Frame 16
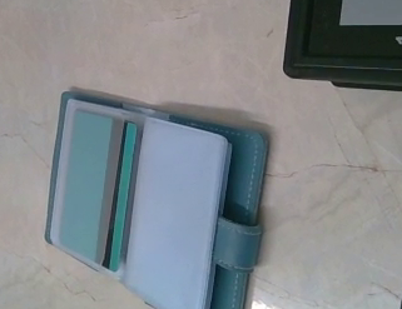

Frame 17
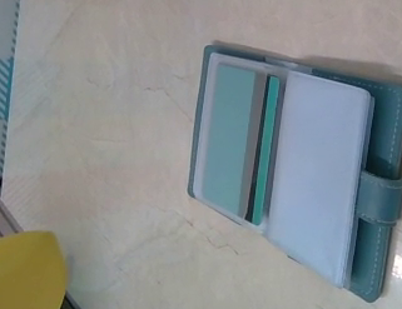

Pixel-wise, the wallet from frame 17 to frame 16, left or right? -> left
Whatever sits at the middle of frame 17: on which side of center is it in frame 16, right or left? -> left
